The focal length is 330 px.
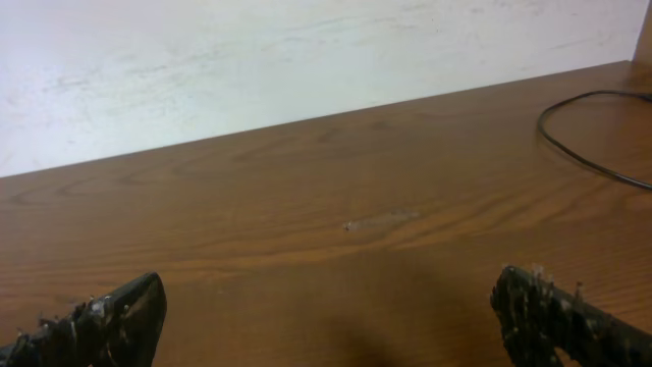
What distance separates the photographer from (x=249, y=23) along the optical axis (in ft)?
1.707

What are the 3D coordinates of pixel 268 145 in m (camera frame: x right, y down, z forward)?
(-0.089, -0.060, 0.542)

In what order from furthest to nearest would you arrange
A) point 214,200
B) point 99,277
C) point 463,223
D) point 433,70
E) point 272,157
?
1. point 433,70
2. point 272,157
3. point 214,200
4. point 99,277
5. point 463,223

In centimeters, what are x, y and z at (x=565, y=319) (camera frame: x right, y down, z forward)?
(5.1, 2.9, 6.8)

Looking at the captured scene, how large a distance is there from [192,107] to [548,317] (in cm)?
60.8

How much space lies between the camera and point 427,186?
381mm

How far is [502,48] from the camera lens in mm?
561

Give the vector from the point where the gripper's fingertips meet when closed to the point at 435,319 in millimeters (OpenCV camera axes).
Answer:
(85, 69, 154)

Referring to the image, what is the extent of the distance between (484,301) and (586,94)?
424mm

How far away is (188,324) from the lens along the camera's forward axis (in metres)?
0.283

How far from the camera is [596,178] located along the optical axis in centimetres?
34.2

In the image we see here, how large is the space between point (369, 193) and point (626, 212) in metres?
0.241

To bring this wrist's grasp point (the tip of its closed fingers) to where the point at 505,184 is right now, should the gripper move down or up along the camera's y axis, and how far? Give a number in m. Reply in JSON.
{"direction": "up", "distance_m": 0.033}

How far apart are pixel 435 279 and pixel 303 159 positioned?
0.266 metres

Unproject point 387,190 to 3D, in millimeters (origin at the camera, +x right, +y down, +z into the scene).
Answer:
(76, 9, 389)

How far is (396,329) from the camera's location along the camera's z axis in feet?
0.811

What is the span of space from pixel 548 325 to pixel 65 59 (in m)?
0.694

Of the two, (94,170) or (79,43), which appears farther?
(94,170)

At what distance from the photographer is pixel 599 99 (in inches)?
18.69

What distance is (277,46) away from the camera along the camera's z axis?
0.541 meters

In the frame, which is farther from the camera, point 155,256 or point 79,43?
point 79,43

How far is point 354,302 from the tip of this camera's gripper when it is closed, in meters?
0.192

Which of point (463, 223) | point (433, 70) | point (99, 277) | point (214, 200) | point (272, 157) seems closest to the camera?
point (463, 223)

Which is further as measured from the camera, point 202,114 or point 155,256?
point 202,114

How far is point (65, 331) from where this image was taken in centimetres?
6.3

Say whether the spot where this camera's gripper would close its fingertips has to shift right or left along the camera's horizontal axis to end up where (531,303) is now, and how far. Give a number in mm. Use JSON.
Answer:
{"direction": "right", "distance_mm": 51}

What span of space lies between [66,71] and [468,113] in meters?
0.654
